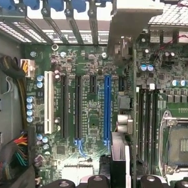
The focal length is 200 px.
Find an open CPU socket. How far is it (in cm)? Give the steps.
Pixel: (183, 146)
Endpoints: (184, 117), (184, 172)
Span in the image = 172 - 117 = 55 px
Real span ≈ 8.0 cm
Depth = focal length · real span / span in the image = 200 · 8.0 / 55 = 29.1 cm
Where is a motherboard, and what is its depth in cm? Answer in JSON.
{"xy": [186, 78], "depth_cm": 29.1}
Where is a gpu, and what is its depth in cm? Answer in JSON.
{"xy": [120, 169], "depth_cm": 11.7}
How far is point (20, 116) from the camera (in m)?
0.278
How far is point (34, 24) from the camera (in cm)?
19.7
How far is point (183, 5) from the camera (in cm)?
17.9
